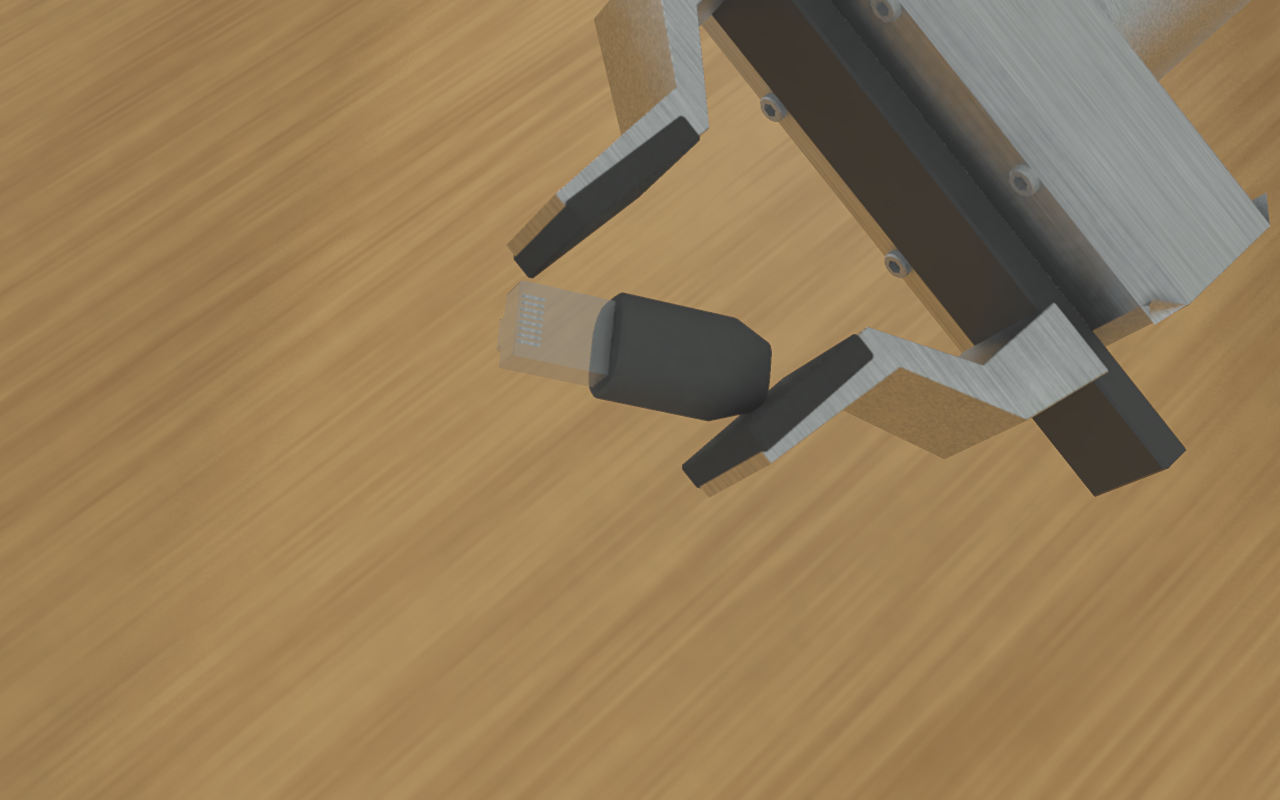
I want to know how far the surface at [1174, 77] is from the plug near [636, 351]. In centimeters, please. -> Approximately 25.2 cm.
Estimate depth: the plug near [636, 351]. In centimeters, please. -> Approximately 30.4 cm.
What's the z-distance of the surface at [6, 654] from the camera? In centimeters, please. -> Approximately 39.9 cm.
Need depth of the surface at [1174, 77] from the camera. In centimeters, please. -> Approximately 50.7 cm.
How far does the surface at [909, 271] lie from the point of view of this shot? In centimeters, please. -> Approximately 35.6 cm.
